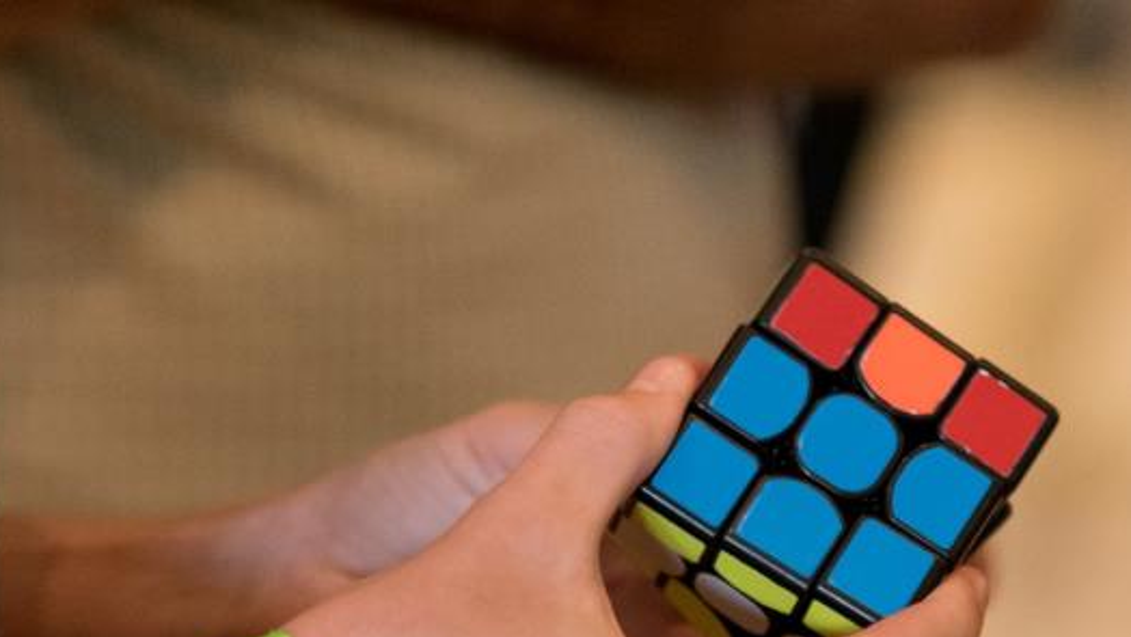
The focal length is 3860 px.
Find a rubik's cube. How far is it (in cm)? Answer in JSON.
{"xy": [829, 467], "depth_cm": 74.8}
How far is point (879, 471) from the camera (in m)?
0.747
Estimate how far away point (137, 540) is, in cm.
88.0
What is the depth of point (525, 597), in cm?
68.7
